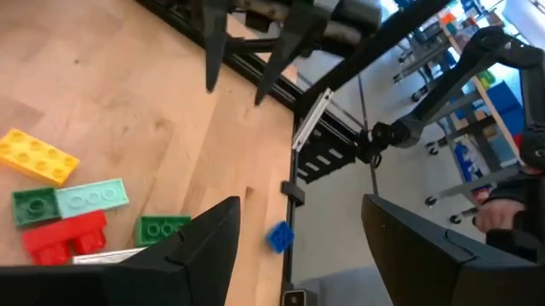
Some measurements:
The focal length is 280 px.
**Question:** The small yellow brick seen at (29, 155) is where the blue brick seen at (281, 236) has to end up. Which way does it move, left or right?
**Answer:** Left.

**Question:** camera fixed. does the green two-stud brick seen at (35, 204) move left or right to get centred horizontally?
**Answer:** Right.

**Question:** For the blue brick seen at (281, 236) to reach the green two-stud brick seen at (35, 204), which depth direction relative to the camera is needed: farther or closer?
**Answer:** Closer.

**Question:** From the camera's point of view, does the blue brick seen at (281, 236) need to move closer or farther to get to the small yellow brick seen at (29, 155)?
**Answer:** Closer.

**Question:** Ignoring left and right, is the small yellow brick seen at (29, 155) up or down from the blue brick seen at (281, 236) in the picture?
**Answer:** Up.

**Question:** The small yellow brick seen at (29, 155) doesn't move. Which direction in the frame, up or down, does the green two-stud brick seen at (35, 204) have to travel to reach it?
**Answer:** Up.

